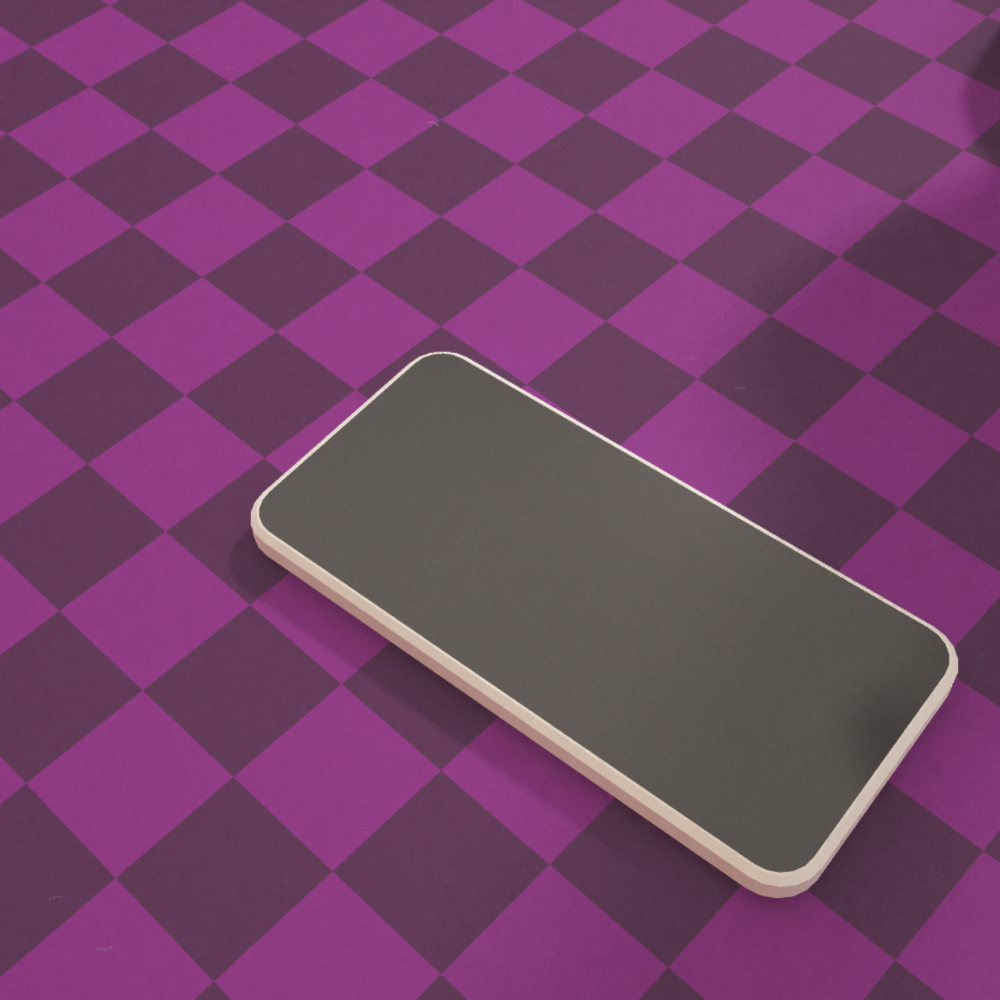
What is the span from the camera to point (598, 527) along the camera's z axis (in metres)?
0.32

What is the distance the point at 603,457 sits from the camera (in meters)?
0.33

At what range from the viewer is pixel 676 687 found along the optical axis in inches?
11.53

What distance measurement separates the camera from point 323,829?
11.20 inches

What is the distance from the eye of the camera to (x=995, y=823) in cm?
28.3

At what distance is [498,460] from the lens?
12.99 inches

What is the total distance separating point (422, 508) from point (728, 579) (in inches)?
2.65

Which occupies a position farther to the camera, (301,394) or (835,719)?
(301,394)

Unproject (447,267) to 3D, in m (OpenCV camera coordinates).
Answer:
(-0.013, -0.060, 0.381)

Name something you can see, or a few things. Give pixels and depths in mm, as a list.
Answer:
- phone (614, 616): 304 mm

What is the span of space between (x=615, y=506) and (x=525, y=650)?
0.04 metres

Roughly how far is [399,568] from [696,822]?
82mm

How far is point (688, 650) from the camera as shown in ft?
0.98

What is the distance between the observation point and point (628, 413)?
34.9 cm

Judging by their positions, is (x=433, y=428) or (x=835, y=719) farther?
(x=433, y=428)

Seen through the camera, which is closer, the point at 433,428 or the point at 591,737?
the point at 591,737

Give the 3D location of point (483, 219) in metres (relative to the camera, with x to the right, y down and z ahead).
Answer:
(-0.004, -0.074, 0.392)

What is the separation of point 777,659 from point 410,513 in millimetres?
84
